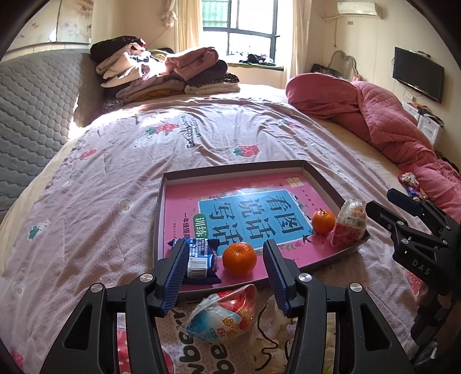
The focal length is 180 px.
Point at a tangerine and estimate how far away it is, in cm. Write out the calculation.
Pixel: (239, 257)
Endpoints: (222, 259), (257, 259)
Span in pixels = 257 - 222 = 35 px
True span: about 4.0 cm
Distance from the camera = focal length * true span / span in pixels = 180 * 4.0 / 35 = 20.6 cm
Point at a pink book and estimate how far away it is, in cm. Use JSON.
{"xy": [259, 207], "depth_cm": 29.2}
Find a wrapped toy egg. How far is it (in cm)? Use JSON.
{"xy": [350, 223], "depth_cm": 20.0}
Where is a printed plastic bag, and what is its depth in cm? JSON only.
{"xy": [221, 315], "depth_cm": 12.7}
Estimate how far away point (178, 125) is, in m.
0.55
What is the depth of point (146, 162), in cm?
38.8
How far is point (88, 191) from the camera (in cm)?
30.4
